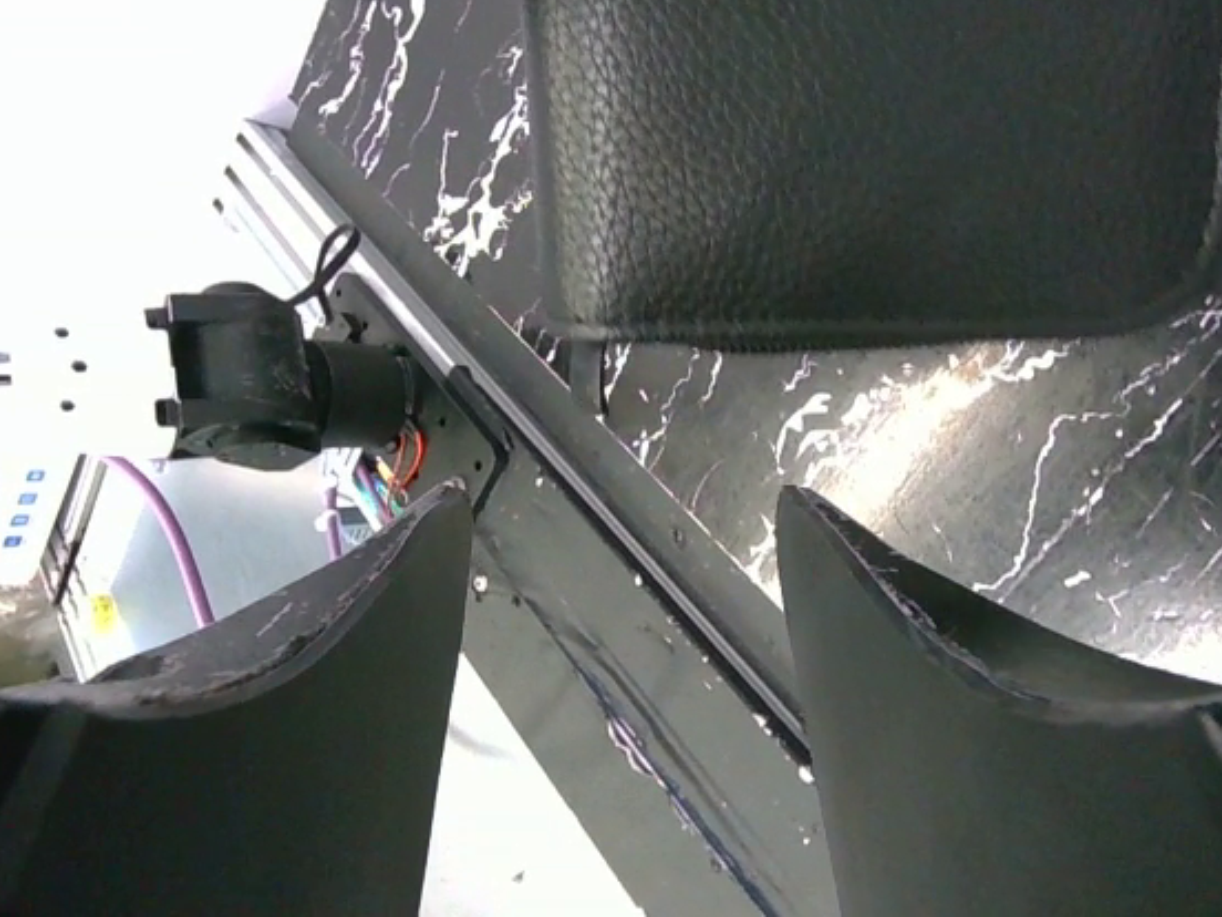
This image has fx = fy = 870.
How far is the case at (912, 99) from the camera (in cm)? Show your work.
Actual size ≈ 9.9 cm
Opposite edges: (530, 99), (1216, 99)
Apparent size = 1216 − 530 = 686 px
Depth = focal length × actual size / apparent size = 870 × 9.9 / 686 = 12.6 cm
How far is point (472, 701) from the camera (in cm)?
48.4
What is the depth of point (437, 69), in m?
0.534
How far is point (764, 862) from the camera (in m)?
0.366
